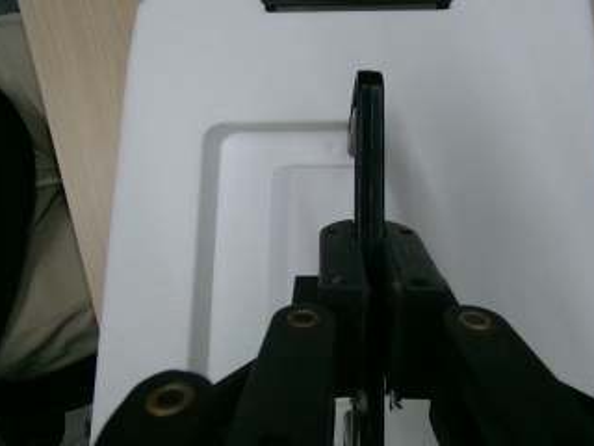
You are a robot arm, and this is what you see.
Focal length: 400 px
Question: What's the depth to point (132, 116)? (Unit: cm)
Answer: 14.2

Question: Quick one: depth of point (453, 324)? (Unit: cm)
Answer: 6.5

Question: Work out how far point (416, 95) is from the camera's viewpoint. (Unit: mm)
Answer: 126

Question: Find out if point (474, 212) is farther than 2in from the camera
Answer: yes

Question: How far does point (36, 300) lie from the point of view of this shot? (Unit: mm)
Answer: 406

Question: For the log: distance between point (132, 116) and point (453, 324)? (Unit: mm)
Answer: 124

